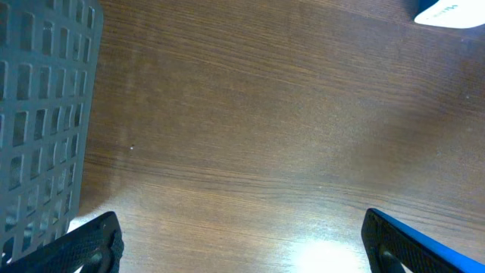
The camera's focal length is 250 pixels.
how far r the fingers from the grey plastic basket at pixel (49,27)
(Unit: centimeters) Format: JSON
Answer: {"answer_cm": 24.2}
